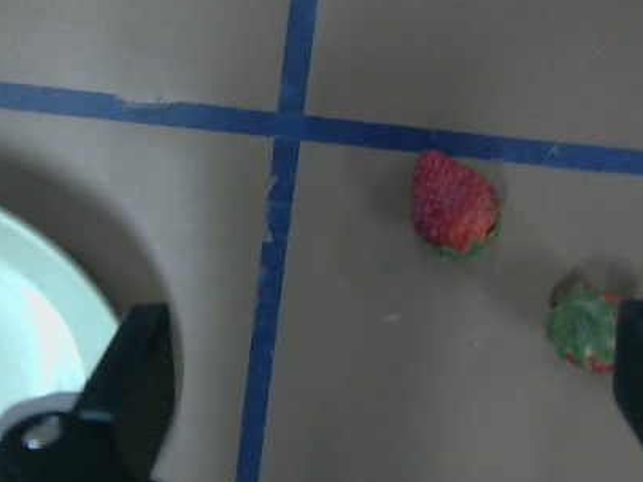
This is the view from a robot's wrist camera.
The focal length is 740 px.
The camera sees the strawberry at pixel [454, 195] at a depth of 257 millimeters.
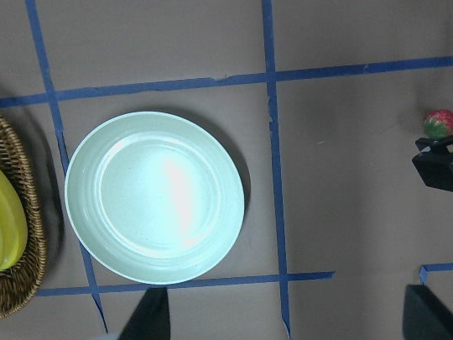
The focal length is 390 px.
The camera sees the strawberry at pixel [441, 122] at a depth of 398 millimeters.
